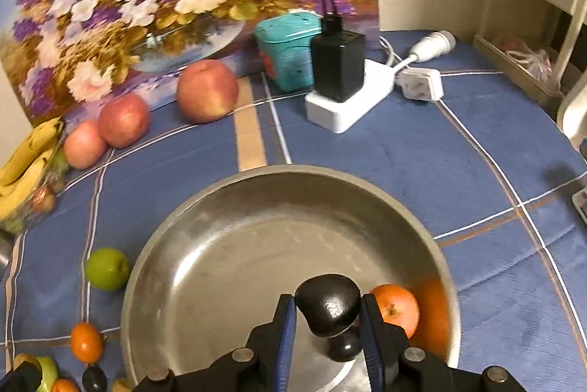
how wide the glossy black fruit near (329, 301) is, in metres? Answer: 0.026 m
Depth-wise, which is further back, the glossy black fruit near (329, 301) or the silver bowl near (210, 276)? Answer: the silver bowl
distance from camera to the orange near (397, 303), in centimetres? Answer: 15.9 cm
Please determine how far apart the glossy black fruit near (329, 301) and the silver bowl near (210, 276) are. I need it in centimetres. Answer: 13.0 cm
